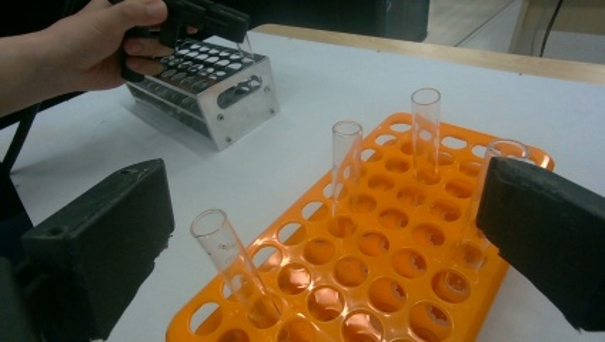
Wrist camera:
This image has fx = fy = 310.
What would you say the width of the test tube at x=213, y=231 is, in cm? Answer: 1.4
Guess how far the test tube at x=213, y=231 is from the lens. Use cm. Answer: 11.6
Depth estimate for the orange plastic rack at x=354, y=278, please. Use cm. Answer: 17.1
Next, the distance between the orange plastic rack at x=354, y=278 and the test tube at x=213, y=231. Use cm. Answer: 9.1
